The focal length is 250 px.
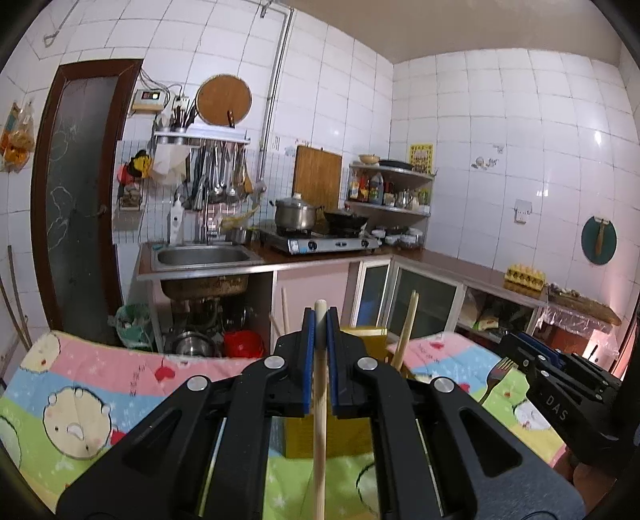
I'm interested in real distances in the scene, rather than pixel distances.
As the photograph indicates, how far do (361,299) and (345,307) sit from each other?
118 mm

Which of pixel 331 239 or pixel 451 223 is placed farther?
pixel 451 223

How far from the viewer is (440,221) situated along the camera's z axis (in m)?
1.926

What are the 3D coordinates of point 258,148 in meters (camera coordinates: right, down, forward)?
(-0.401, -0.690, 1.472)

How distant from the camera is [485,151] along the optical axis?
152.3 cm

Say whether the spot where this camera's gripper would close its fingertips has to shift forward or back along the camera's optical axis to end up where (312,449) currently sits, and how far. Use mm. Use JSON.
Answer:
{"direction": "forward", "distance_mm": 103}

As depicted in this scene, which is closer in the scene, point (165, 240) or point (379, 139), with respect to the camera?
point (165, 240)

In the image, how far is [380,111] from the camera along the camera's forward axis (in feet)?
6.828

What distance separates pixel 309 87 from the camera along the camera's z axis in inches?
61.84

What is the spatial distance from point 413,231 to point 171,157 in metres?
1.881

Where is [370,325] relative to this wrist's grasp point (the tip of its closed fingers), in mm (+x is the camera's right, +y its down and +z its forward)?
(367, 477, 1600)

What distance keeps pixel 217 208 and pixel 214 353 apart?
0.828 m

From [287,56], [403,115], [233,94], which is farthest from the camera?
[403,115]

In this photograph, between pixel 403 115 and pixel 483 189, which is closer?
pixel 483 189

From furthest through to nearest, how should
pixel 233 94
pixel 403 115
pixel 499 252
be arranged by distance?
pixel 403 115
pixel 499 252
pixel 233 94

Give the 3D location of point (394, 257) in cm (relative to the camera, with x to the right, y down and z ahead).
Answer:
(51.4, 1.6, 165.3)

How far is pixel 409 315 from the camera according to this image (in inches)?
11.57

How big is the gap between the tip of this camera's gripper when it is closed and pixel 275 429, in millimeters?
265

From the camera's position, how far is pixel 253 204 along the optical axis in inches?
60.10

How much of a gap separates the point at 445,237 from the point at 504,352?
1.987m

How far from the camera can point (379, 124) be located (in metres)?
2.117

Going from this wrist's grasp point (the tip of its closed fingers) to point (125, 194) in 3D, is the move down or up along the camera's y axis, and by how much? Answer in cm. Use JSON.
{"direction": "up", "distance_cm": 33.3}

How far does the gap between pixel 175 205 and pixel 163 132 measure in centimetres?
42.7

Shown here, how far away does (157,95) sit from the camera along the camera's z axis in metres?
0.950

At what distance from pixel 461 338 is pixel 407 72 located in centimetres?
258.8

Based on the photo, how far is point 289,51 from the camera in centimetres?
137.0

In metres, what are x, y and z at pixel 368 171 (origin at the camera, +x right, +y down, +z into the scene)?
(0.410, -0.704, 1.995)
